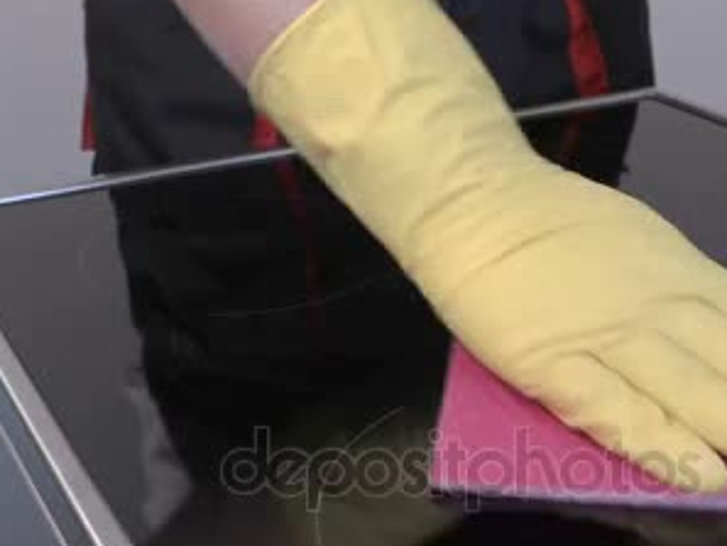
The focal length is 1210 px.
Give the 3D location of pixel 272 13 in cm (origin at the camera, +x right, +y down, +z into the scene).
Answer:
(-4, -12, 56)

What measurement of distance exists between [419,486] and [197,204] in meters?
0.35

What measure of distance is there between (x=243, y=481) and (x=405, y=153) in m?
0.17

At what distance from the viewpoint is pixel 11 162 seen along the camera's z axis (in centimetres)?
133

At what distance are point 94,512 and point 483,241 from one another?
0.21 m

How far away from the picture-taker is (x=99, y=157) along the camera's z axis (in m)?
0.95

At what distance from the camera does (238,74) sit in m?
0.61

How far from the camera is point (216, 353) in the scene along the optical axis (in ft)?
1.93

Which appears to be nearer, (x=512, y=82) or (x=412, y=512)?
(x=412, y=512)

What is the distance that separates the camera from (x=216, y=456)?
499 millimetres

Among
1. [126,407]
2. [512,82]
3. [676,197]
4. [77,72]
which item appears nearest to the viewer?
[126,407]

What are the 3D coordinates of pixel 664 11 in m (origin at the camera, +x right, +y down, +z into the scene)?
(0.39, -0.34, 1.56)

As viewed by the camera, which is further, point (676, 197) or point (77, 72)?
point (77, 72)

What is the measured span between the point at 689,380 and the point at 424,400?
119 millimetres

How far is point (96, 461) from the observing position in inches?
19.3

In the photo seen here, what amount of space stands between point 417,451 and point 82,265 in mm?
268

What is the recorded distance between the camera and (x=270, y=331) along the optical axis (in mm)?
612

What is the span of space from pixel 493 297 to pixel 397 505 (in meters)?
0.12

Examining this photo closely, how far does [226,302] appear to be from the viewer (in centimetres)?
64

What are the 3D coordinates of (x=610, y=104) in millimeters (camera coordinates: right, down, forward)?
(192, -131, 937)

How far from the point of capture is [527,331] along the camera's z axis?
0.52 metres

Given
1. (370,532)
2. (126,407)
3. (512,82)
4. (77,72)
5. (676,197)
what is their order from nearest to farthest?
(370,532)
(126,407)
(676,197)
(512,82)
(77,72)

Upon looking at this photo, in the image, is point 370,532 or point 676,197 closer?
point 370,532
